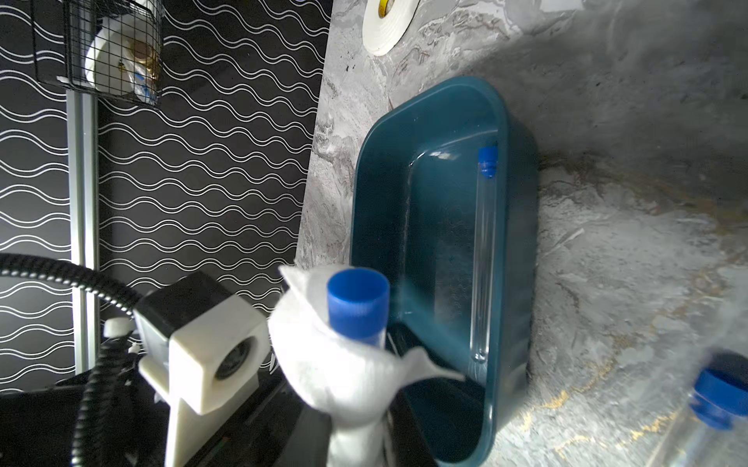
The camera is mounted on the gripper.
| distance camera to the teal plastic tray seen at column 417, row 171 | 0.286 metres |
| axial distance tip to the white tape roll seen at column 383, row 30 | 0.362 metres |
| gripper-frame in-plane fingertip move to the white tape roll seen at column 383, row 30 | 0.024 metres right / 0.154 metres up |
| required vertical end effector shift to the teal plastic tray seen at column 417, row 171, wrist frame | 0.013 metres up |
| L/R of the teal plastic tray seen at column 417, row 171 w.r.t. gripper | right |
